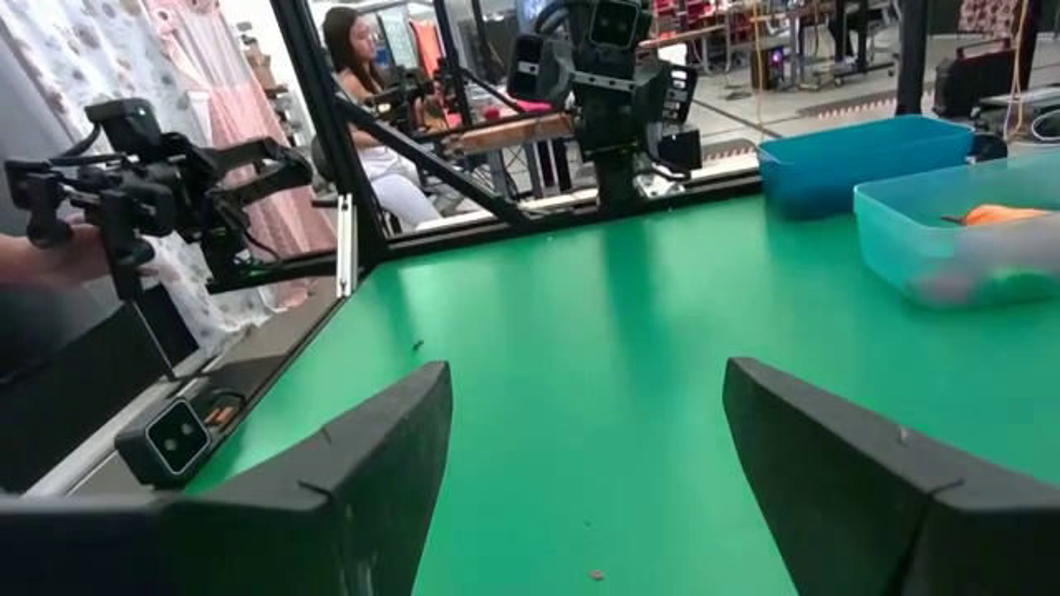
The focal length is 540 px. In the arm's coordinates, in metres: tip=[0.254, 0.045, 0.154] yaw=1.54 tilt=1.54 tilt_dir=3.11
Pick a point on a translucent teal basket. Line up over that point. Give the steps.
Translucent teal basket: pixel (978, 265)
Going straight down, the gripper lands: below the image
Gap right in the image ≈ 0.283 m
Gap up in the image ≈ 0.256 m
Image right, in the arm's axes = (cos(yaw), sin(yaw)) = (cos(1.54), sin(1.54)) = (0.031, 1.000)
Image up, in the arm's axes = (-sin(yaw), cos(yaw)) = (-1.000, 0.031)
Move = gap right × image right + gap up × image up = 0.283 × (0.031, 1.000) + 0.256 × (-1.000, 0.031) = (-0.247, 0.291) m
Goal = tip + move = (0.254, 0.045) + (-0.247, 0.291) = (0.007, 0.336) m
Length of the move = √((-0.247)² + 0.291²) = 0.382 m
Lined up before moving (within 0.02 m)? 0.382 ≥ 0.02, so no
